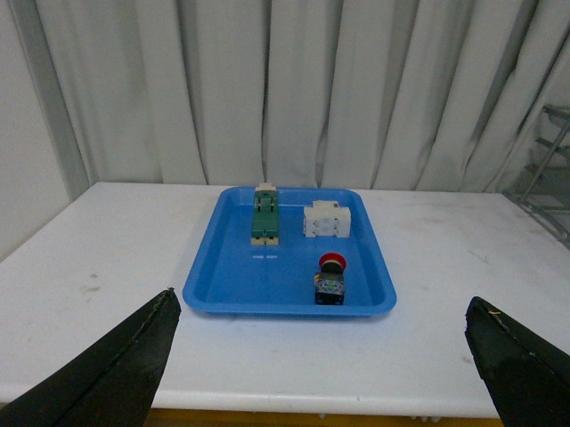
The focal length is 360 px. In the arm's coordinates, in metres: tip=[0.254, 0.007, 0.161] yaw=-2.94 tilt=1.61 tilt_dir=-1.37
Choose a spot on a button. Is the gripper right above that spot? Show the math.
Button: pixel (330, 277)
Spot straight below the gripper: below the image
Gap right in the image ≈ 0.056 m
Gap up in the image ≈ 0.287 m
Image right, in the arm's axes = (cos(yaw), sin(yaw)) = (cos(-2.94), sin(-2.94)) = (-0.980, -0.200)
Image up, in the arm's axes = (-sin(yaw), cos(yaw)) = (0.200, -0.980)
Move = gap right · image right + gap up · image up = 0.056 · (-0.980, -0.200) + 0.287 · (0.200, -0.980) = (0.003, -0.292) m
Goal = tip + move = (0.254, 0.007) + (0.003, -0.292) = (0.257, -0.285) m
Distance to move = √(0.003² + (-0.292)²) = 0.292 m
Lined up (within 0.02 m)? 0.292 ≥ 0.02, so no
